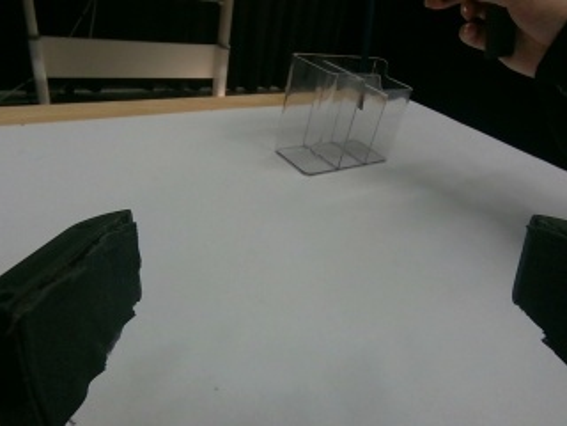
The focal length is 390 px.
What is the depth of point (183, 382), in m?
0.182
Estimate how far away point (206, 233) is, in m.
0.278
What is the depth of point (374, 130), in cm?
40.4
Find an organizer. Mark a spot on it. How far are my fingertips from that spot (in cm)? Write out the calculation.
Where the fingertips would meet: pixel (323, 238), depth ≈ 11.4 cm
Organizer: pixel (344, 110), depth ≈ 36.0 cm
Forward = object depth − fingertip depth = 36.0 − 11.4 = 24.6 cm
Right of the fingertips ≈ 4.1 cm
Down from the fingertips ≈ -10.3 cm
Straight-line distance = √(forward² + right² + down²) = √(24.6² + 4.1² + (-10.3)²) = 27.0 cm
